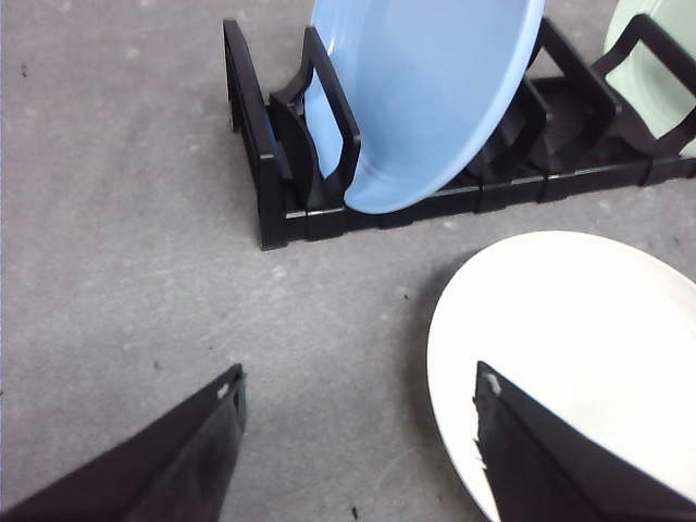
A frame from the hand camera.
[request] need distance the spot at (x=374, y=110) to the spot at (x=238, y=359)
(Unit: metres)
[reply] 0.181 m
[request] How far away does the spot at (x=238, y=359) sit from the point where this was shot in metres?
[reply] 0.270 m
[request] Less than 0.4 m between the lens and the spot at (x=299, y=306)? (yes/no)
[reply] yes
[request] Please determine how far apart the spot at (x=282, y=415) and the spot at (x=299, y=306) are. (Unit: metres)
[reply] 0.065 m
[request] Would you say the spot at (x=282, y=415) is behind the spot at (x=374, y=110), depth-wise, from the camera's view? (yes/no)
[reply] no
[request] camera to the spot at (x=593, y=114) distance pls
(Unit: metres)
[reply] 0.336 m
[request] Depth estimate for the spot at (x=423, y=53), please. (Unit: metres)
[reply] 0.292 m
[request] How far does the camera sit from the spot at (x=356, y=86) in metres?
[reply] 0.345 m
